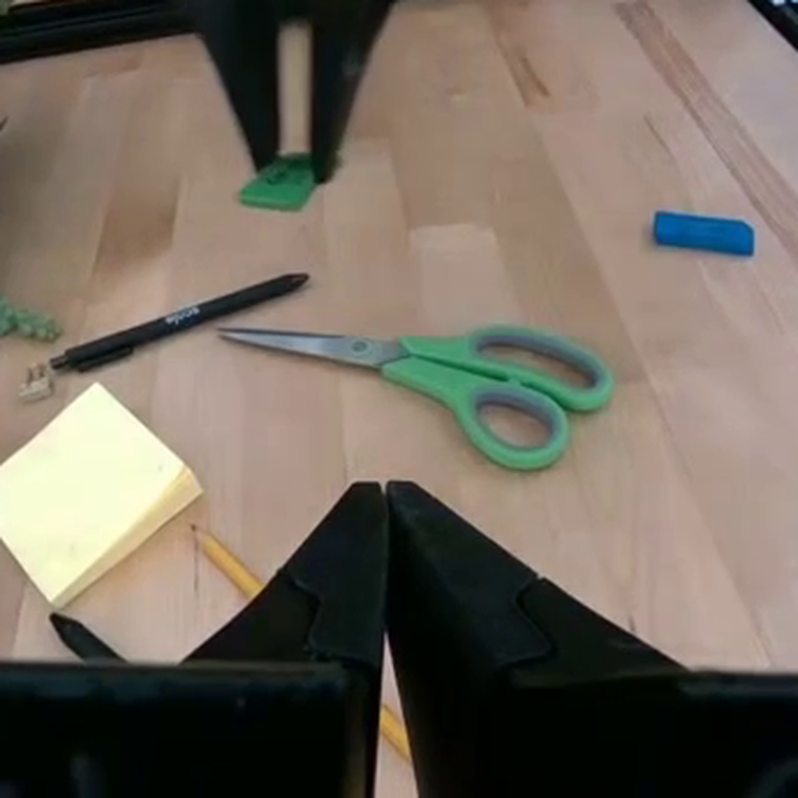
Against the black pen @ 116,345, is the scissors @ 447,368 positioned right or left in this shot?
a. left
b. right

b.

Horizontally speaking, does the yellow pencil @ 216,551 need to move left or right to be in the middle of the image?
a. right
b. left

a.

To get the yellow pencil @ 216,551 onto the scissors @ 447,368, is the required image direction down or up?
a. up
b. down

a.

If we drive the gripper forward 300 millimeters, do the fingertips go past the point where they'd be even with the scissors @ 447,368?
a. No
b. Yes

b.

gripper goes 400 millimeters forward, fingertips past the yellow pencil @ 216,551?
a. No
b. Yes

b.

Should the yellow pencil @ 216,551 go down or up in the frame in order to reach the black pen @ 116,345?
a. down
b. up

b.

